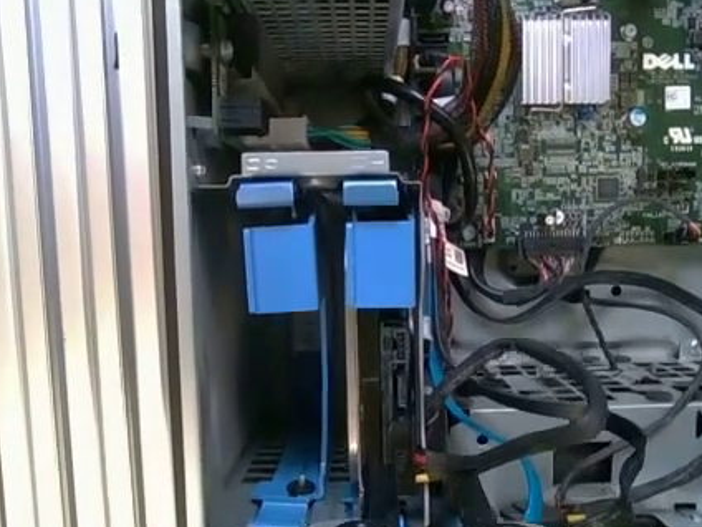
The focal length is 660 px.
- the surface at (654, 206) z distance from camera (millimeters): 333
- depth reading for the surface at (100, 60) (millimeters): 353
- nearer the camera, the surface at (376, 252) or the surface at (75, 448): surface at (376, 252)
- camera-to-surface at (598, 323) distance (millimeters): 346
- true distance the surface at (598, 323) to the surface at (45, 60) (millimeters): 325
